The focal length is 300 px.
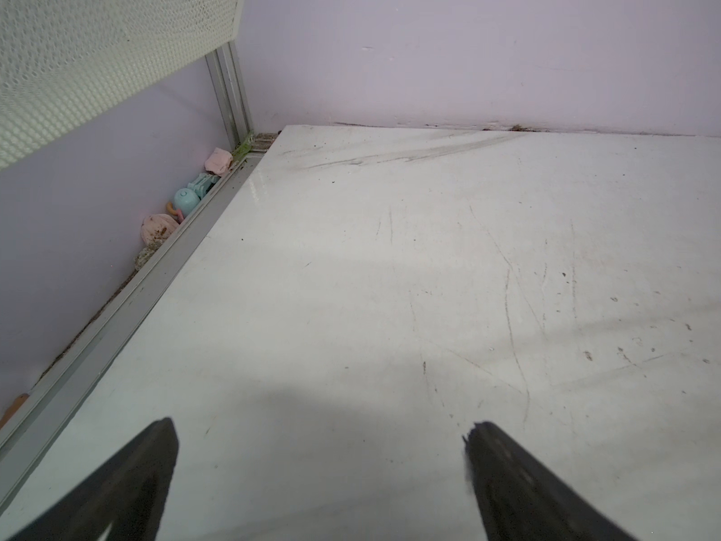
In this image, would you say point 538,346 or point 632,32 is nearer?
point 538,346

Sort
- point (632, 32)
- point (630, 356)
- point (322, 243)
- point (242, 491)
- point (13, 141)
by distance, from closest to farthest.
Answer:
point (13, 141), point (242, 491), point (630, 356), point (322, 243), point (632, 32)

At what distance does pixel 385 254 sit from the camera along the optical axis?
256mm

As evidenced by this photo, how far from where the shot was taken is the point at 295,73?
39.0 centimetres

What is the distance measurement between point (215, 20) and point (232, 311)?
191 mm

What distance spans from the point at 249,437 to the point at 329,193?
0.222m

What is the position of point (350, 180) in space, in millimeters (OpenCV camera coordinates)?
(-12, -92, 328)

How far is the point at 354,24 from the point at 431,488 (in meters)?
0.413

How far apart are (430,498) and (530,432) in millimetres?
62

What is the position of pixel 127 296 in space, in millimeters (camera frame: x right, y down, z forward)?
(-208, 22, 249)

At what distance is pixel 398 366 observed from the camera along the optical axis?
0.192 meters

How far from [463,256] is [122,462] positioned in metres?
0.237

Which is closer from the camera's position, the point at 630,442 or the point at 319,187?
the point at 630,442

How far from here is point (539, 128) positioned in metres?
0.388

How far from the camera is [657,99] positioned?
351mm

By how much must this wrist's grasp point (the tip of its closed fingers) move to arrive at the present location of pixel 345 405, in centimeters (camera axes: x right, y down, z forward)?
(0.1, 2.4, 8.1)

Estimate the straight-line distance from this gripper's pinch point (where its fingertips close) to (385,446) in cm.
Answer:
8.1

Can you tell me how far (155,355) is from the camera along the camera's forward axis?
196mm

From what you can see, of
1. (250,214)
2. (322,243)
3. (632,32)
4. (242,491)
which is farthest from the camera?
(632,32)

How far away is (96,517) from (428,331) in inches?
7.10

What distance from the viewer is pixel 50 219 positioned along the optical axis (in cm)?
22.4

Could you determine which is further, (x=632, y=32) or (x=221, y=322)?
(x=632, y=32)

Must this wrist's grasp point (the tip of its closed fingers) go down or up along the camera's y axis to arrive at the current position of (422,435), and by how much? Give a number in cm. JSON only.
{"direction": "down", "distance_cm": 3.3}

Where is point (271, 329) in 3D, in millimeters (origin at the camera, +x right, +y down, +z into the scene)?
(-64, 39, 209)

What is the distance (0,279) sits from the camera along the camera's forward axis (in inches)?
7.74

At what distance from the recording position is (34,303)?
8.65 inches

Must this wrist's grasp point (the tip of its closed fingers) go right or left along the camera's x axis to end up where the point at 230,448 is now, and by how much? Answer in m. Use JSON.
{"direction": "left", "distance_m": 0.061}
